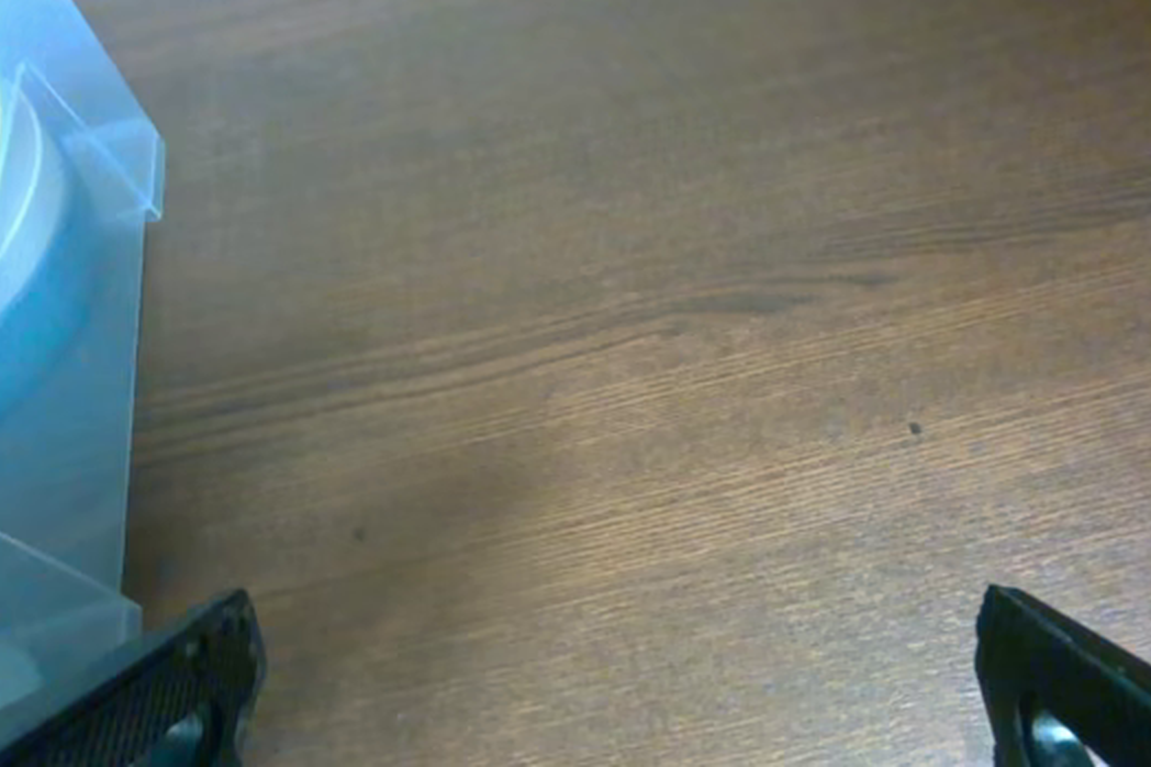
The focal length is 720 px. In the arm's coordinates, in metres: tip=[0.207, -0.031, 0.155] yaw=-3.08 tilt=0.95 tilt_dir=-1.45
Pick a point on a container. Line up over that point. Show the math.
Container: at (34, 148)
Going straight down, the gripper lands at: (644, 718)
Gap right in the image ~ -0.234 m
Gap up in the image ~ 0.195 m
Image right, in the arm's axes = (cos(yaw), sin(yaw)) = (cos(-3.08), sin(-3.08)) = (-0.998, -0.062)
Image up, in the arm's axes = (-sin(yaw), cos(yaw)) = (0.062, -0.998)
Move = gap right * image right + gap up * image up = -0.234 * (-0.998, -0.062) + 0.195 * (0.062, -0.998) = (0.246, -0.180) m
New position = tip + move = (0.207, -0.031) + (0.246, -0.180) = (0.453, -0.211) m
Length of the move = sqrt(0.246**2 + (-0.180)**2) = 0.305 m
Lined up to begin with (within 0.02 m)? 0.305 >= 0.02, so no
